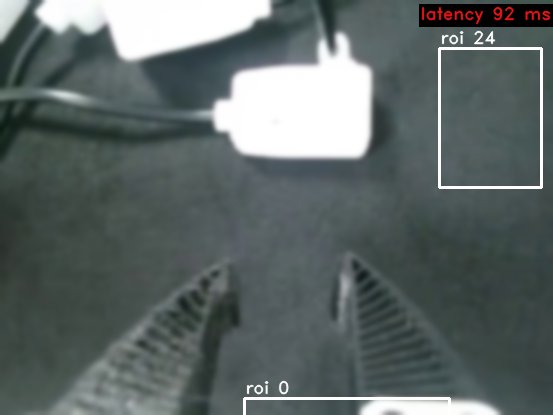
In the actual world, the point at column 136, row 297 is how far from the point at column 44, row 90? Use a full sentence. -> A straight line from the point at column 136, row 297 to the point at column 44, row 90 would be 8.6 centimeters long.
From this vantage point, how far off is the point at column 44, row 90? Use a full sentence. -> In this image, the depth of the point at column 44, row 90 is roughly 17.8 centimeters.
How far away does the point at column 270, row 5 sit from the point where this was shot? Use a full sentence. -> In this image, the depth of the point at column 270, row 5 is roughly 18.0 centimeters.
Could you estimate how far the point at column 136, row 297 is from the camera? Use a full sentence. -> The point at column 136, row 297 lies at roughly 17.5 centimeters from the camera.
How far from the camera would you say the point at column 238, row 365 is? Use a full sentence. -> The depth of the point at column 238, row 365 is 16.8 centimeters.
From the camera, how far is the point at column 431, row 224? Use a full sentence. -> The camera's distance to the point at column 431, row 224 comes out to 16.6 centimeters.
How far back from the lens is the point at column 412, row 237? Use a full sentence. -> In this image, the depth of the point at column 412, row 237 is roughly 16.6 centimeters.
